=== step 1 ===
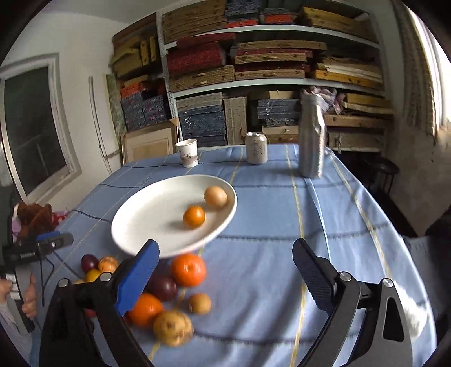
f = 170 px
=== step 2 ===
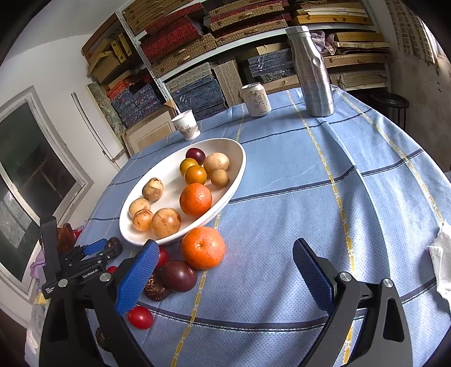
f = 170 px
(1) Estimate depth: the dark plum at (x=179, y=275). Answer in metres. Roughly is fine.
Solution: 0.16 metres, roughly.
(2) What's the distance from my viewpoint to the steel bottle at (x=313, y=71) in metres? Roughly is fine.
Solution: About 0.26 metres.
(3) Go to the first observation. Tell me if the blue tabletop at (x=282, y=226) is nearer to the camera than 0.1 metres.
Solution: no
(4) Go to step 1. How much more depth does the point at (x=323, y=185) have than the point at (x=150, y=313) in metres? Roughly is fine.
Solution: 0.23 metres farther.
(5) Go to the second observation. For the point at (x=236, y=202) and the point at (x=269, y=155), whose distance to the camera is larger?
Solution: Looks like the point at (x=269, y=155).
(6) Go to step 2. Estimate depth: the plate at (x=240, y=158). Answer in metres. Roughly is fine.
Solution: The plate at (x=240, y=158) sits about 0.27 metres away.
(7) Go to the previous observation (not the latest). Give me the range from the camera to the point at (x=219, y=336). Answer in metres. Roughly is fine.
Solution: 0.14 metres.
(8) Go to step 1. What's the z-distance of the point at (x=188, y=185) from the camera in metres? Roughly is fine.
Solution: It's roughly 0.42 metres from the lens.
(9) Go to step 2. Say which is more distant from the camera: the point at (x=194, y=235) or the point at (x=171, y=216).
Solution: I'd go with the point at (x=171, y=216).
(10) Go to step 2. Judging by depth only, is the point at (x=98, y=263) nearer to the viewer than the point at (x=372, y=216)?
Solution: no
